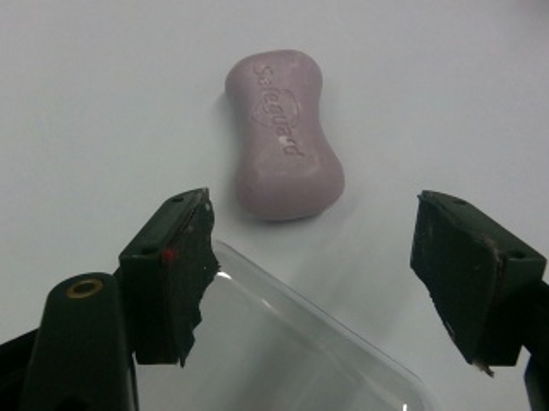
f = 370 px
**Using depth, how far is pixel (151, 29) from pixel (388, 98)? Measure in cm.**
16.3 cm.

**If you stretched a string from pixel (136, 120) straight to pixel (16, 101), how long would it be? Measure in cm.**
8.6 cm.

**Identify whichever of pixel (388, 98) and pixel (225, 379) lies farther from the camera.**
Pixel (388, 98).

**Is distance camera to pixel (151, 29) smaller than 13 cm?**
No.

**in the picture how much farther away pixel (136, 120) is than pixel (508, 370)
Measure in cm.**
7.2 cm.

